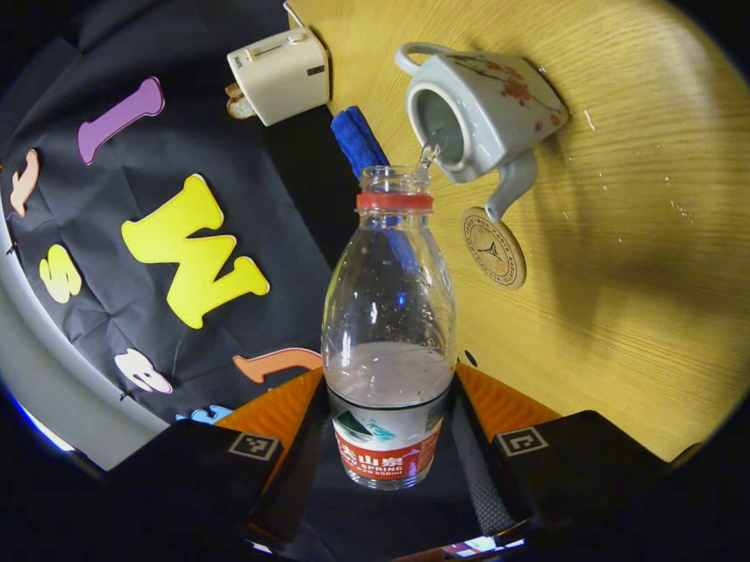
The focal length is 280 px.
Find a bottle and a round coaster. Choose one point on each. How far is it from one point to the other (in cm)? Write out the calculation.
Bottle: at (389, 295), depth ≈ 9.8 cm
Round coaster: at (491, 243), depth ≈ 26.5 cm
Offset across the image ≈ 10.4 cm
Depth offset = 26.5 - 9.8 = 16.7 cm
Total distance = √(offset across the image² + depth offset²) = √(10.4² + 16.7²) = 19.7 cm
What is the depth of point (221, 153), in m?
0.525
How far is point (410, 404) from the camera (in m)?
0.096
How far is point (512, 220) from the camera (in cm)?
21.3
